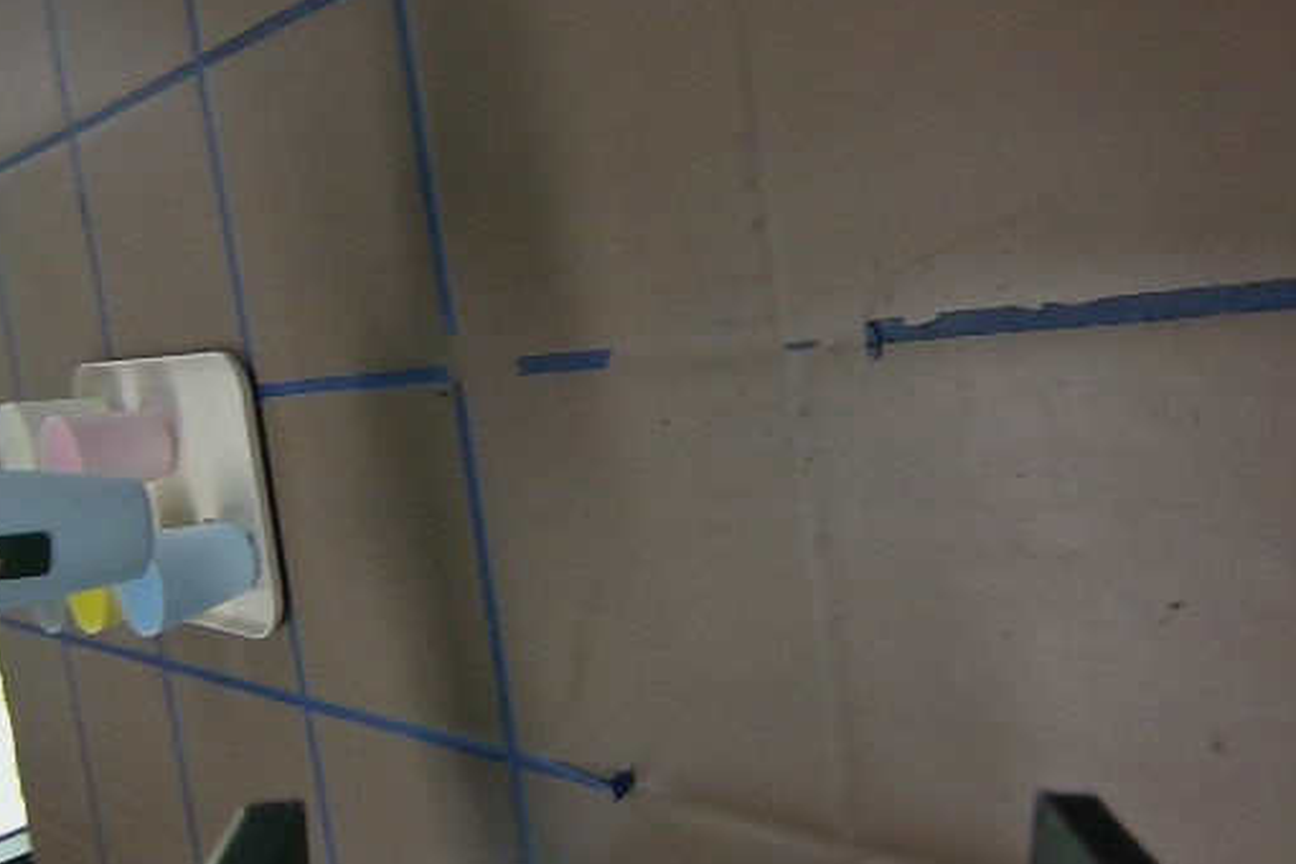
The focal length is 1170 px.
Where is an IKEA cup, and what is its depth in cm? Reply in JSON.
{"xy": [204, 567], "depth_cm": 87.0}
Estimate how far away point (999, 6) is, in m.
0.43
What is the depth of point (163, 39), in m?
0.84
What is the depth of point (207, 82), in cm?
81.0
